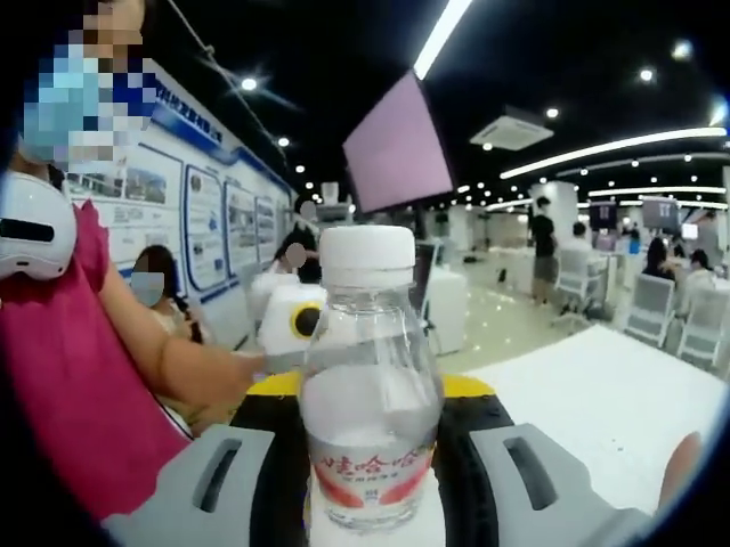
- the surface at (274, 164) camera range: 3.93 meters
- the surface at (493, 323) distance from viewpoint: 2.80 meters
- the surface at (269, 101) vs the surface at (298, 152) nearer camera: The surface at (269, 101)
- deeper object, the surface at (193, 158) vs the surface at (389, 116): The surface at (193, 158)
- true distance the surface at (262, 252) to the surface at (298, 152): 1.97 meters
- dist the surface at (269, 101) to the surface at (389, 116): 2.60 meters
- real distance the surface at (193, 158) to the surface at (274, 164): 2.60 meters
